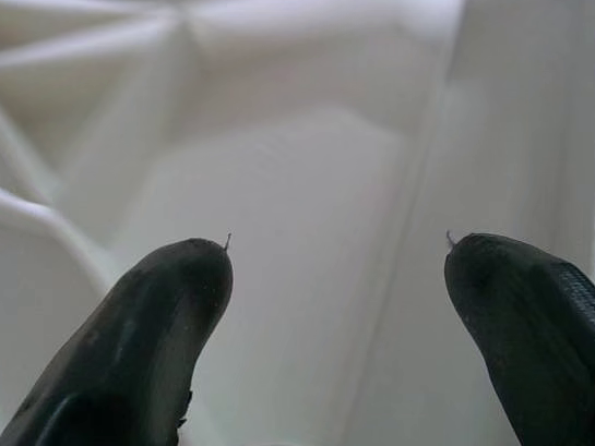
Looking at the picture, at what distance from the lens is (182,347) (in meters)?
0.07

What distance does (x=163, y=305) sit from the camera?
2.71 inches

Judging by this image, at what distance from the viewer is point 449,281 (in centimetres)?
9.9

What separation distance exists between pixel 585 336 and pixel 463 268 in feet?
0.11

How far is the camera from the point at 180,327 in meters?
0.07

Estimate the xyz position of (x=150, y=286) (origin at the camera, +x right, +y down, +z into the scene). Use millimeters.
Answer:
(-23, 10, 71)

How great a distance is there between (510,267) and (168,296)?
0.188 ft

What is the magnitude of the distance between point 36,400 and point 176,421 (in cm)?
2.4

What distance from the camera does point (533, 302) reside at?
6.8 cm

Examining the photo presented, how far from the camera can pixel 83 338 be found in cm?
6.2

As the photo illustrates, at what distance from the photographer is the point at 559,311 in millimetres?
64

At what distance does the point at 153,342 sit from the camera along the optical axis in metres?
0.06

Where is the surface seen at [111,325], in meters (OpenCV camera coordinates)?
(-0.026, 0.015, 0.063)

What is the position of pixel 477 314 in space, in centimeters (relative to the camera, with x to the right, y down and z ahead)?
(3.5, 1.8, 8.7)

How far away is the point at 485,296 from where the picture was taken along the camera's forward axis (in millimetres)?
83
